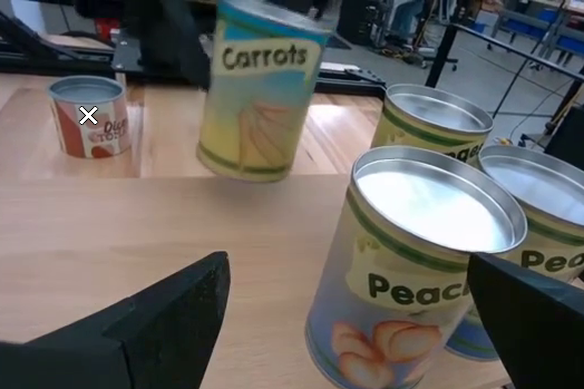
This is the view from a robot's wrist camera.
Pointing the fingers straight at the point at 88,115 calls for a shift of 220 mm to the left and 16 mm up.
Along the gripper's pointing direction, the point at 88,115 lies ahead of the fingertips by 231 mm.
